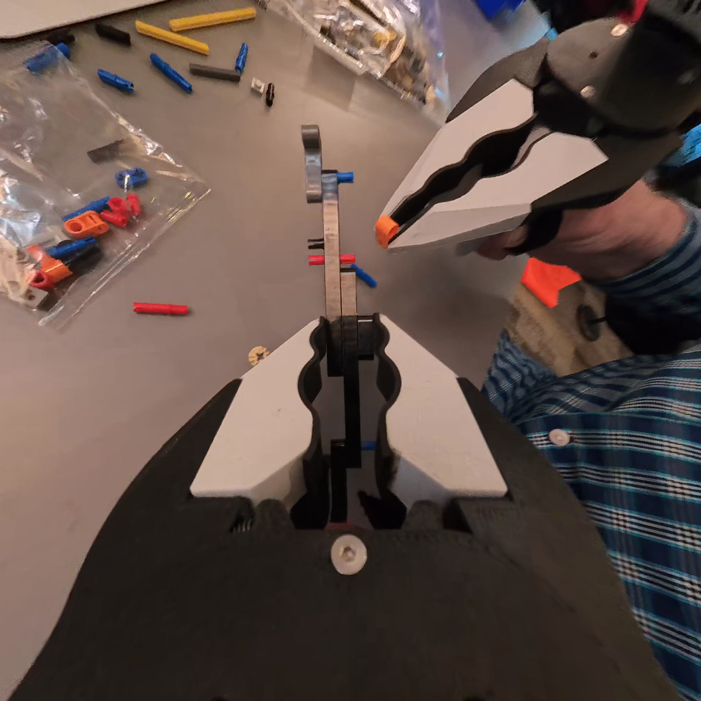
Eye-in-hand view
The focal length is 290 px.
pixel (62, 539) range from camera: 12.2 cm
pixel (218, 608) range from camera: 4.3 cm
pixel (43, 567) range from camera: 11.7 cm
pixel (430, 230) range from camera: 13.7 cm
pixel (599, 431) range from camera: 17.2 cm
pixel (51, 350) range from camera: 13.1 cm
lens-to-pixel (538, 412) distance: 21.8 cm
